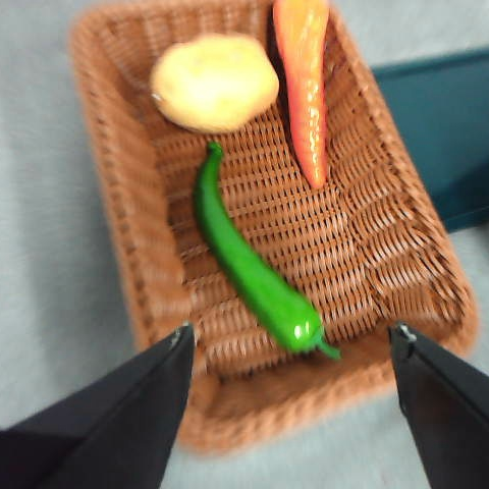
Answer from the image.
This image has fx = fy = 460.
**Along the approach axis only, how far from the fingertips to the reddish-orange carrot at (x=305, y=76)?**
0.238 m from the fingertips.

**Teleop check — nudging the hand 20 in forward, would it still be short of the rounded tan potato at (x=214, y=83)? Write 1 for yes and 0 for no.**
0

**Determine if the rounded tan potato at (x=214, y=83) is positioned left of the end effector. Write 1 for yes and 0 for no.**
1

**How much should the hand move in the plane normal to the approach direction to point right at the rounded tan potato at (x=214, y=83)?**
The gripper should go 0.052 m left and 0.065 m up.

